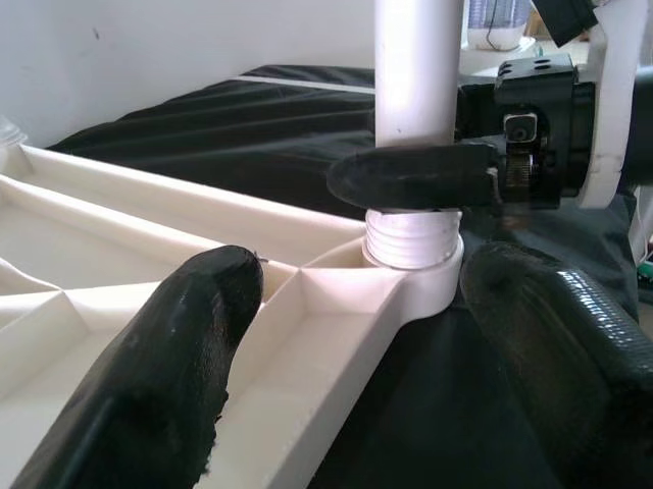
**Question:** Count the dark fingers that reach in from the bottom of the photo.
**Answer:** Two fingers.

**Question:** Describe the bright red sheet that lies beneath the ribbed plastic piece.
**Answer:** The sheet beneath the ribbed plastic piece is black, not red.

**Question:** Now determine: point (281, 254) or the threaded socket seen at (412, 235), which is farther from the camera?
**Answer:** Point (281, 254) is the farther one.

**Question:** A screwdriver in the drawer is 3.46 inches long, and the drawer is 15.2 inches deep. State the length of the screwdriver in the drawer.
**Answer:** The screwdriver in the drawer is 3.46 inches long.

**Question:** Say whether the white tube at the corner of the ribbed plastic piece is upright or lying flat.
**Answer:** The white tube is upright.

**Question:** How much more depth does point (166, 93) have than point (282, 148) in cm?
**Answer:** 19.4 centimetres, approximately.

